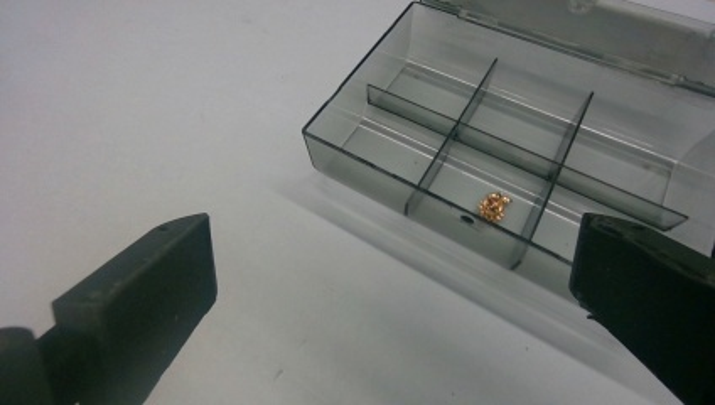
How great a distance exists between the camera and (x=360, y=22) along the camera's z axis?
289 millimetres

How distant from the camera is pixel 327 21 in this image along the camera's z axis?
293 millimetres

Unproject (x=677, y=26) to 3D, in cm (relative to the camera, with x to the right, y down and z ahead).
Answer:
(23.5, -12.9, 26.6)

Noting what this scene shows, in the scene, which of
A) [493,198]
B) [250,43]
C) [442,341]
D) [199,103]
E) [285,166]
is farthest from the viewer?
[250,43]

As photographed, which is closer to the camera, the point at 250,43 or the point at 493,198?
the point at 493,198

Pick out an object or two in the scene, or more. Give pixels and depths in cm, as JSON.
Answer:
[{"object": "box", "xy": [506, 144], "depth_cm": 19.7}]

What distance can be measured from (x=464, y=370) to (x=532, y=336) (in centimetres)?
3.7

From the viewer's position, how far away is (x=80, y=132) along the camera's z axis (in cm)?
25.2

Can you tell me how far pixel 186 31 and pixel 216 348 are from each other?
252 millimetres

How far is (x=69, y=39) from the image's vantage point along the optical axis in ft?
0.990

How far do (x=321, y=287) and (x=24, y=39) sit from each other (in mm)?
335

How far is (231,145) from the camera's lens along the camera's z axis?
0.238m

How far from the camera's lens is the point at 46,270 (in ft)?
0.670

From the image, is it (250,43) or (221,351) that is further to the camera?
(250,43)

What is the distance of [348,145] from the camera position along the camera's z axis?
231mm

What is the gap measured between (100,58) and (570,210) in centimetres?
35.4

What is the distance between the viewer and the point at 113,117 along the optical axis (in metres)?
0.257

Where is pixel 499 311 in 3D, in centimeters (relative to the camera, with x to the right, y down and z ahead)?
(7.1, 5.3, 18.1)
